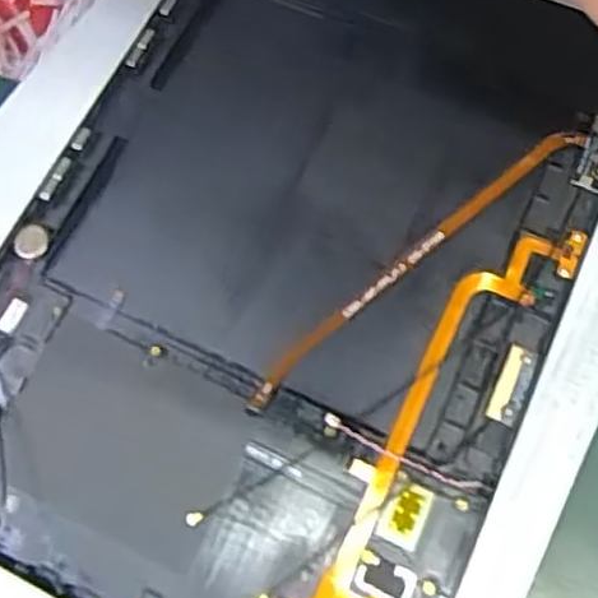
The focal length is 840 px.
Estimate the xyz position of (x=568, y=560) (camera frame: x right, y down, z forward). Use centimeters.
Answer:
(6.9, 6.5, 22.2)

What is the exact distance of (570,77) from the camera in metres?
0.246

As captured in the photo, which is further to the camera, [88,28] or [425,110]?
[88,28]

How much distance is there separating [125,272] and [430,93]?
0.105 metres

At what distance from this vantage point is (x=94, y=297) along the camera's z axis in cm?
25.4

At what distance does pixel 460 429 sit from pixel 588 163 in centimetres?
8.5

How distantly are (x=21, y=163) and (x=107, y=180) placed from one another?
0.130ft

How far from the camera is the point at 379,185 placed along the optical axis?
0.248m

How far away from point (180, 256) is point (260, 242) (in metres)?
0.024

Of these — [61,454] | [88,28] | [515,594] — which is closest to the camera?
[515,594]

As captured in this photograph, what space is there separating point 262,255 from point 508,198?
2.92 inches

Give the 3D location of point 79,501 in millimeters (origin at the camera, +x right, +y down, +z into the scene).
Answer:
(-55, 50, 241)

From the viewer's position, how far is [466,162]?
0.806 ft

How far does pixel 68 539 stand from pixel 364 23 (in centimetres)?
16.9

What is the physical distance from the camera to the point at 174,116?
26.4 cm

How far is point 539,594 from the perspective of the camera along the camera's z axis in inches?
8.71

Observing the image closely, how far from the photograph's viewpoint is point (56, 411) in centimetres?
24.8

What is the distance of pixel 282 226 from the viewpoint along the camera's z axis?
25.0cm

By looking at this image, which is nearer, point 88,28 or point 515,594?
point 515,594

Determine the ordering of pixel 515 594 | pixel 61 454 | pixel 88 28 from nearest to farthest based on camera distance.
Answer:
pixel 515 594, pixel 61 454, pixel 88 28

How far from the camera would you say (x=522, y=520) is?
22.4 cm

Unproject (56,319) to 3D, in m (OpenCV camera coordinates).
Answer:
(-0.068, 0.004, 0.255)

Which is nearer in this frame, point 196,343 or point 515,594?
point 515,594
